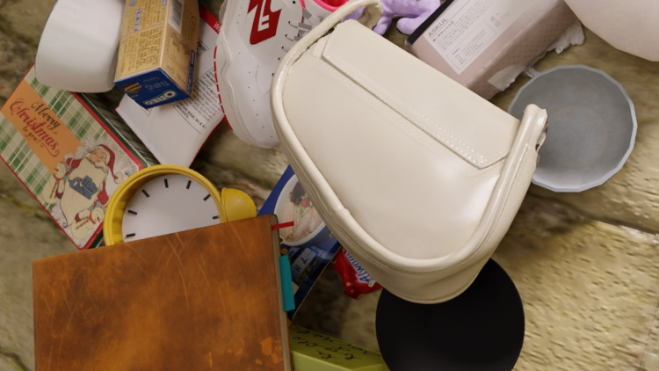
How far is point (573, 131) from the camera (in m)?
0.650
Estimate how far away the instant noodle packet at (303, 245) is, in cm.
71.0
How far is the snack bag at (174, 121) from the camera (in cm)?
81.2
